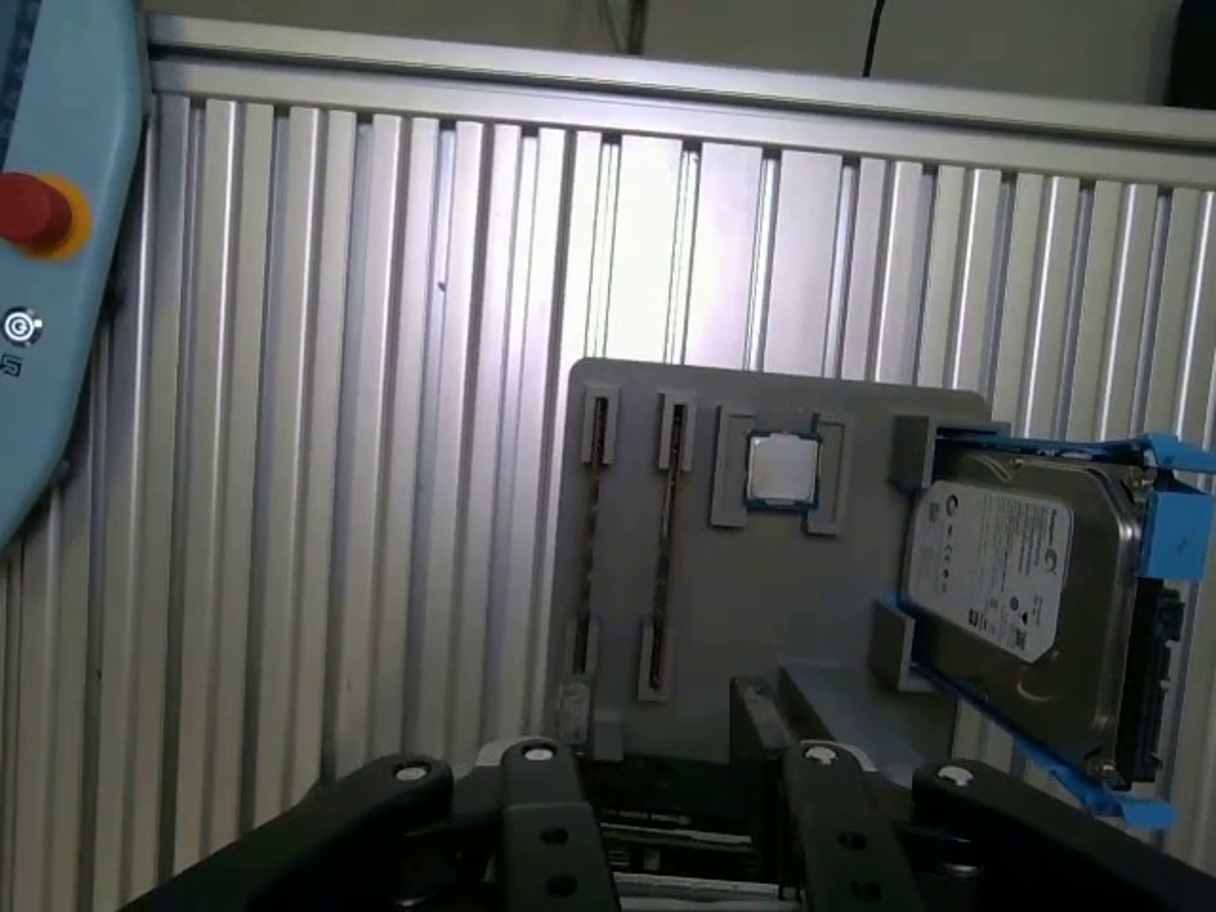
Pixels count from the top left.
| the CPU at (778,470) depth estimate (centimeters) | 35.4 |
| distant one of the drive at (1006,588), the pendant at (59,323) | pendant |
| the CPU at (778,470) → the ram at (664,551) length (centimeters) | 6.7 |
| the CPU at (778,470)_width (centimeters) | 3.4 |
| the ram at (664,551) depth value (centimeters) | 36.2 |
